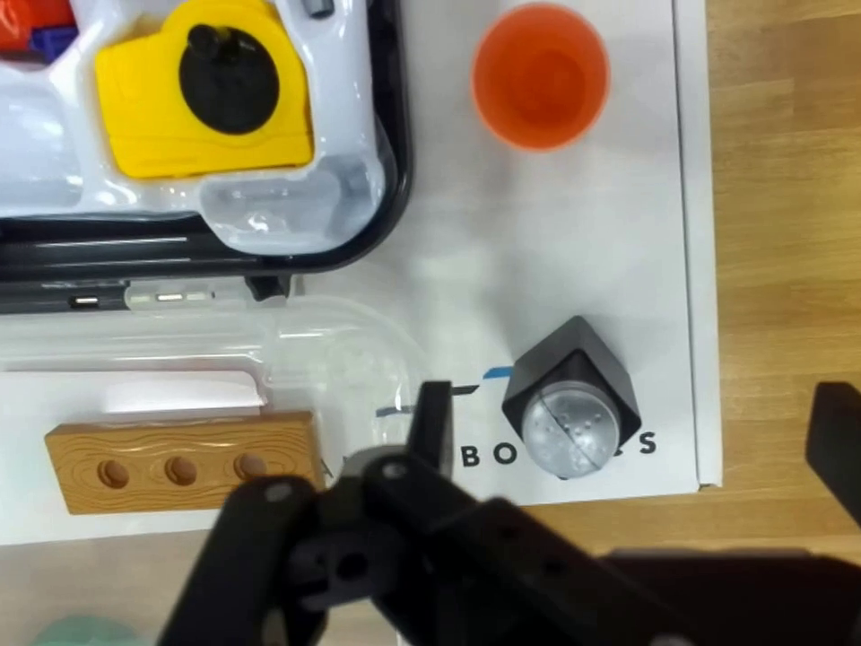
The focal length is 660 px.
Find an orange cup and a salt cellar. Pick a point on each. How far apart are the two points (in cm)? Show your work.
Orange cup: pixel (541, 77), depth ≈ 22.8 cm
Salt cellar: pixel (571, 403), depth ≈ 20.0 cm
Difference across the image ≈ 11.0 cm
Depth difference = 22.8 − 20.0 = 2.8 cm
Straight-line distance = √(difference across the image² + depth difference²) = √(11.0² + 2.8²) = 11.4 cm
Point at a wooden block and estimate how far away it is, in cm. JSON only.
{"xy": [184, 463], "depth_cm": 27.5}
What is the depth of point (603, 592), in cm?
7.9
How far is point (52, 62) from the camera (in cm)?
20.7
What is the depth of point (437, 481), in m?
0.11
